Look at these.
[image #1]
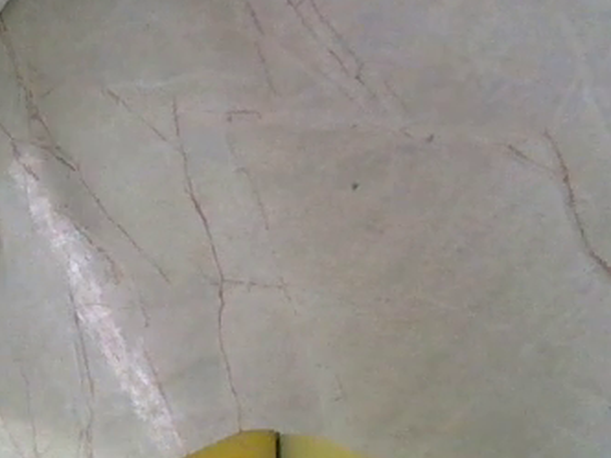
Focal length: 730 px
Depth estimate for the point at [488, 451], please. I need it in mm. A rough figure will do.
108
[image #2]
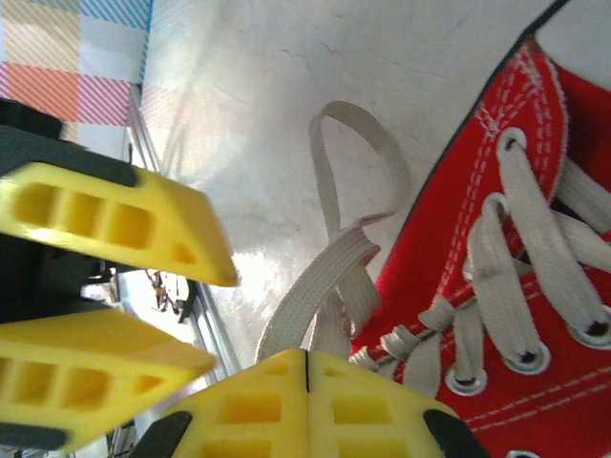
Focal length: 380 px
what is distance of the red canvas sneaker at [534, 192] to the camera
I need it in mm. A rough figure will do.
84
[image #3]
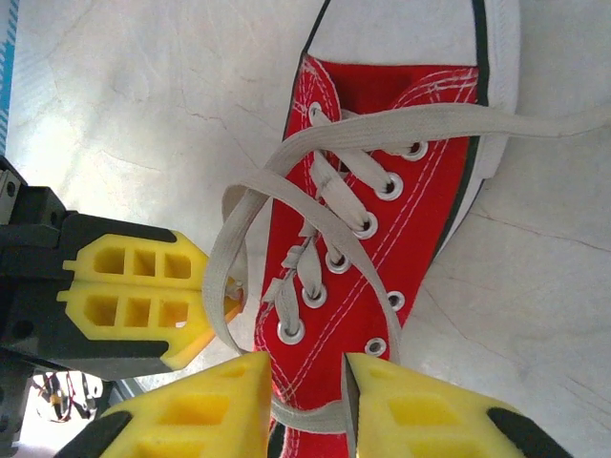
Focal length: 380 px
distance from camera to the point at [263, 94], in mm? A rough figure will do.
213
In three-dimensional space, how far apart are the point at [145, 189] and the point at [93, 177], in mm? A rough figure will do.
86
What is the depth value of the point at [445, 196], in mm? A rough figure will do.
125
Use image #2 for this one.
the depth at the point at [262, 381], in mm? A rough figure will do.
74
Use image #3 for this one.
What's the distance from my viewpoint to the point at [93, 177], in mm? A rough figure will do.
340
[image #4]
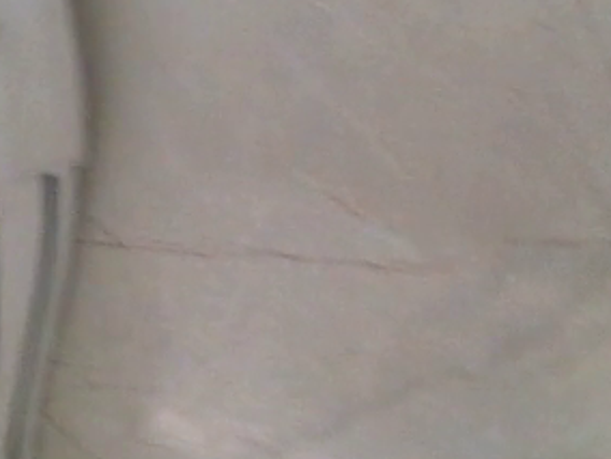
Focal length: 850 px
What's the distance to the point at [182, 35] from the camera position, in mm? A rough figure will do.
145
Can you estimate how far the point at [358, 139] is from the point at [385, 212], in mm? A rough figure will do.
13
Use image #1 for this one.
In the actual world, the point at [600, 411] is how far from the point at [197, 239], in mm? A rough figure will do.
63
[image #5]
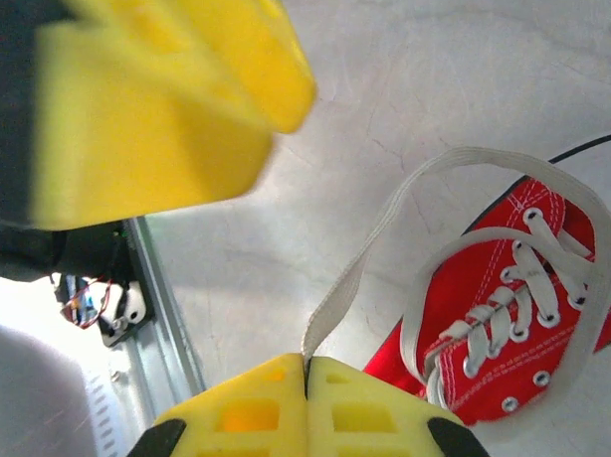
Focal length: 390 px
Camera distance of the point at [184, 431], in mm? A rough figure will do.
60
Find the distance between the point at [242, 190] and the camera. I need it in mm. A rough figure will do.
74
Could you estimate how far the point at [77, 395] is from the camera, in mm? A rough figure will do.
398
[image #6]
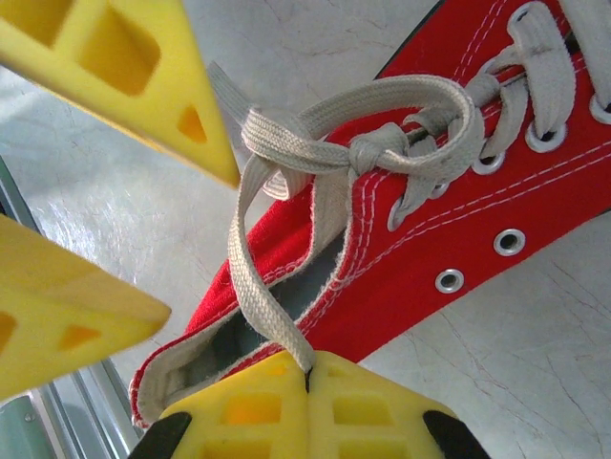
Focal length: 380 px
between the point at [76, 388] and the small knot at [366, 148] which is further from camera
point at [76, 388]
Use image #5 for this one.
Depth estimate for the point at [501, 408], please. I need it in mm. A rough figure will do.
184
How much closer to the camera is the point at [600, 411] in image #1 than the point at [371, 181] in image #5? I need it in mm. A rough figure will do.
185
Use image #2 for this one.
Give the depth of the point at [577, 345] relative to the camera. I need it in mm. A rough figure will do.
80
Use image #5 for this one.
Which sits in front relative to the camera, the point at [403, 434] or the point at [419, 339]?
point at [403, 434]
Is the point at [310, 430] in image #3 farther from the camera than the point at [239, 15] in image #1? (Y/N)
Y
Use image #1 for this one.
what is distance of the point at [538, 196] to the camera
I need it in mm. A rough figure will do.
101
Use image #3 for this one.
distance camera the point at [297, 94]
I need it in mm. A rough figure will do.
159
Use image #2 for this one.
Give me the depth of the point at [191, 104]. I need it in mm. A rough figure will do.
382
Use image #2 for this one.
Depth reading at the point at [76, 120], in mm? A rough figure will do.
622
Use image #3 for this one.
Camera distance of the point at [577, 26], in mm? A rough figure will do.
127
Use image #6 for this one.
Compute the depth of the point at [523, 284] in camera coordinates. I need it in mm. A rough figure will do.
133
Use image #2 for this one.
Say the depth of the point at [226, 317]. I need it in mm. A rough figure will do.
339
